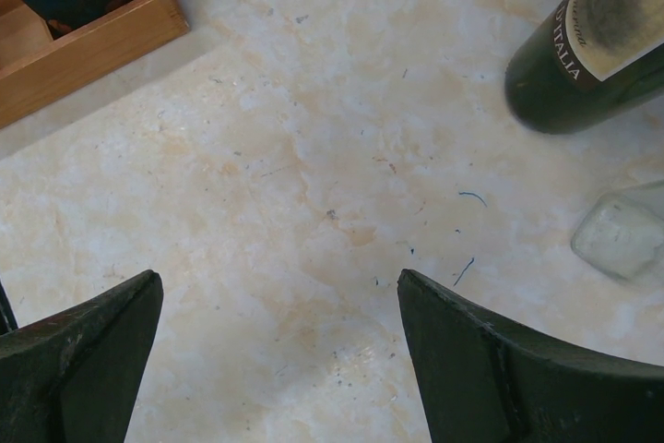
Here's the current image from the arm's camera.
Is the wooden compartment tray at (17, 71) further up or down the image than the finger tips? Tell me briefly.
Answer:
The wooden compartment tray at (17, 71) is further up in the image.
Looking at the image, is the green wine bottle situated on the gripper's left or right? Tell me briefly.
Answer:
Right, that's it.
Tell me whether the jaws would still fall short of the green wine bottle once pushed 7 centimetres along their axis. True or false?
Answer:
true
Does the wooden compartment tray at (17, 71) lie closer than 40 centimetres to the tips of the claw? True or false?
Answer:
true
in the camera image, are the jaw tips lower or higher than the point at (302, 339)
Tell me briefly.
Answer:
The jaw tips are higher in the camera image.
